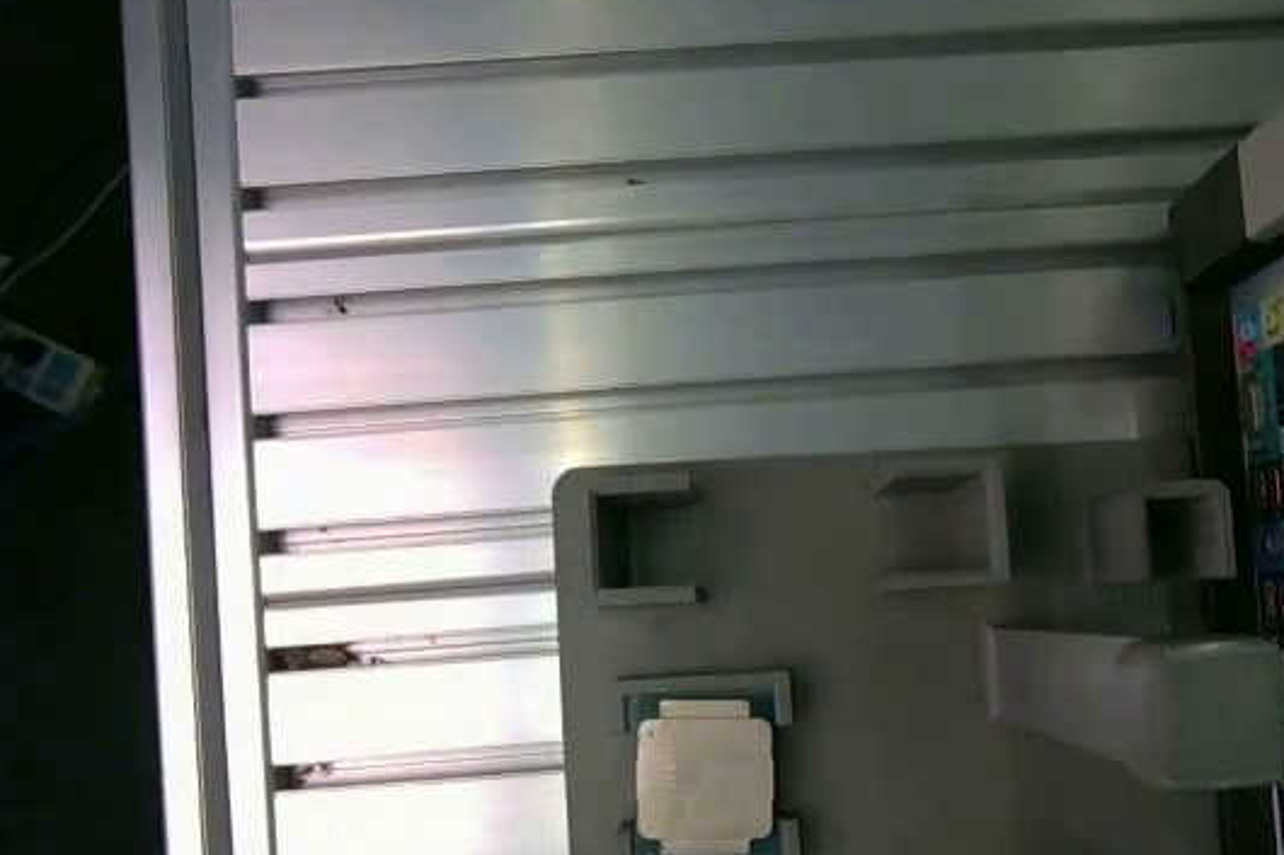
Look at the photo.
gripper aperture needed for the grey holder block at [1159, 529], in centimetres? 4.3 cm
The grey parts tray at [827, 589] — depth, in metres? 0.320 m
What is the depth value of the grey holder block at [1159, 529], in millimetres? 310 mm
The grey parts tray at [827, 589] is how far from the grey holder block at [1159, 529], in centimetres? 10.9 cm
